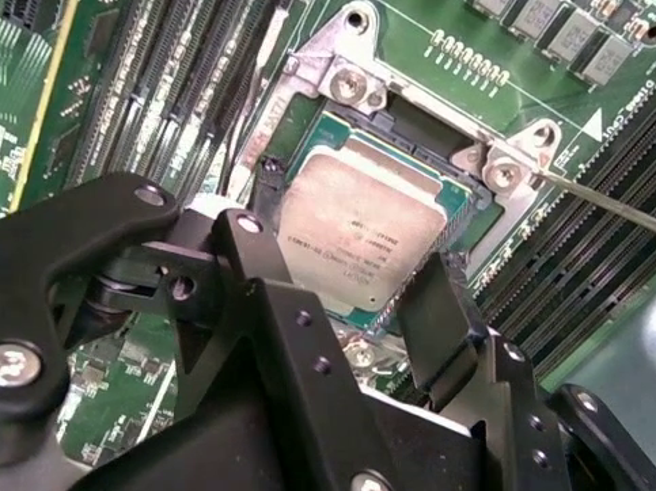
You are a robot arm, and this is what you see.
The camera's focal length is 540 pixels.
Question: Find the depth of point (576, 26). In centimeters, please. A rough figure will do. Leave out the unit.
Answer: 12

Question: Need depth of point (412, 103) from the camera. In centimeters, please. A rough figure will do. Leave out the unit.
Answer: 13

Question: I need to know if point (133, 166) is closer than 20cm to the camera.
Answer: Yes.

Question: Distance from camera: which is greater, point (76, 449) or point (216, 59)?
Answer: point (76, 449)

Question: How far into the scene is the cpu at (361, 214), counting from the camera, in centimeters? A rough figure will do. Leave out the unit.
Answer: 14

